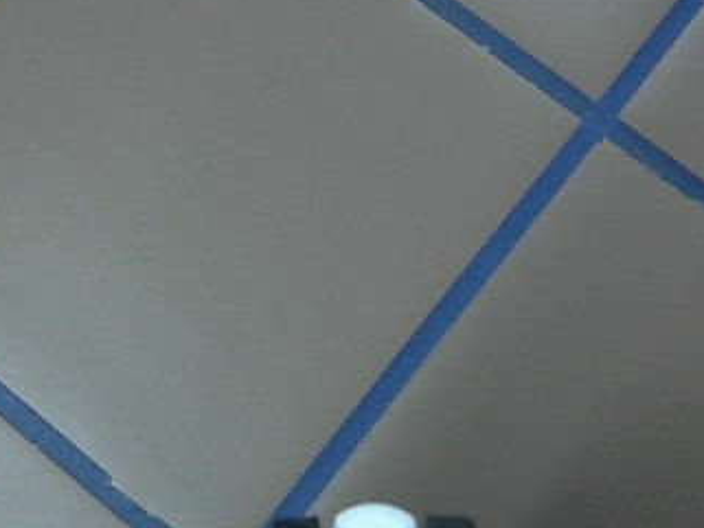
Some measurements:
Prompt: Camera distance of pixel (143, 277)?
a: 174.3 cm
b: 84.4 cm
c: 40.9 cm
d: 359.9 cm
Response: c

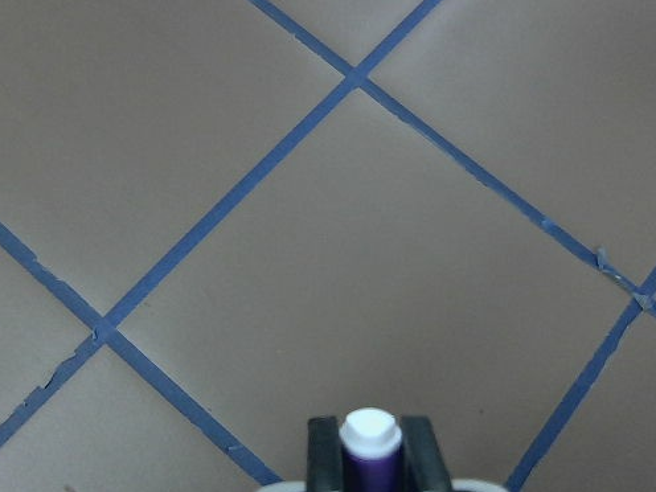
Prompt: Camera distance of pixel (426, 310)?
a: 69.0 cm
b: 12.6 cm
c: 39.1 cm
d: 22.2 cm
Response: c

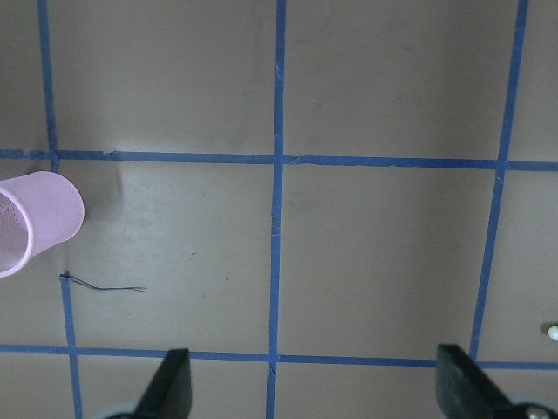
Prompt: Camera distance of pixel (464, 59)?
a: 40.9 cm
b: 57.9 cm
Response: a

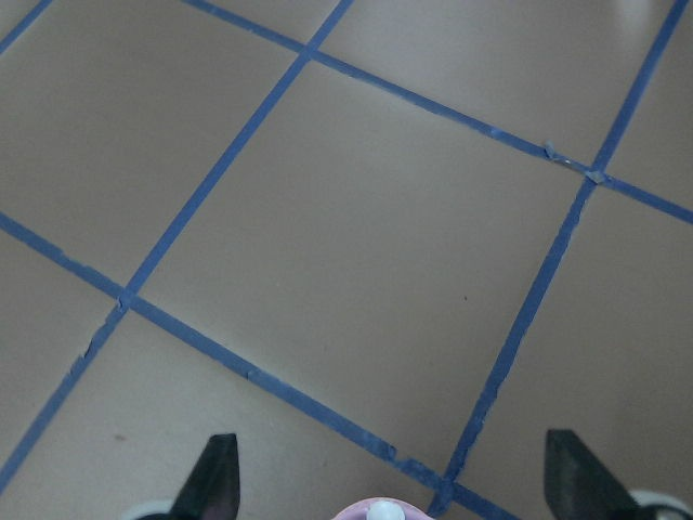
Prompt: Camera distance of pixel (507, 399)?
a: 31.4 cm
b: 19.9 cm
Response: a

